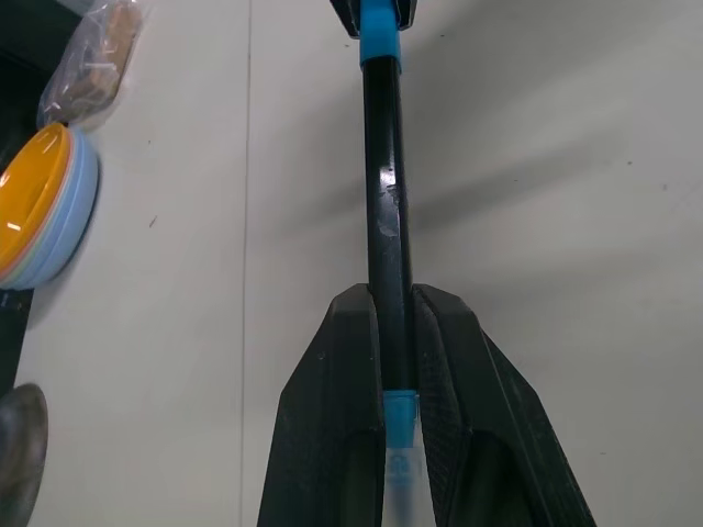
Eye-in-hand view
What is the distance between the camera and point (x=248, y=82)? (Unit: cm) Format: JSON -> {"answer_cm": 33}
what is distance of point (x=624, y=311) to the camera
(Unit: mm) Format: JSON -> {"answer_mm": 140}
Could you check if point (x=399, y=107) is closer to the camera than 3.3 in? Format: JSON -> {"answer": false}
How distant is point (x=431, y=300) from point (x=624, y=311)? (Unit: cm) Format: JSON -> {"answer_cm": 9}
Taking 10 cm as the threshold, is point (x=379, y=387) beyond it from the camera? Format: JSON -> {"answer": false}
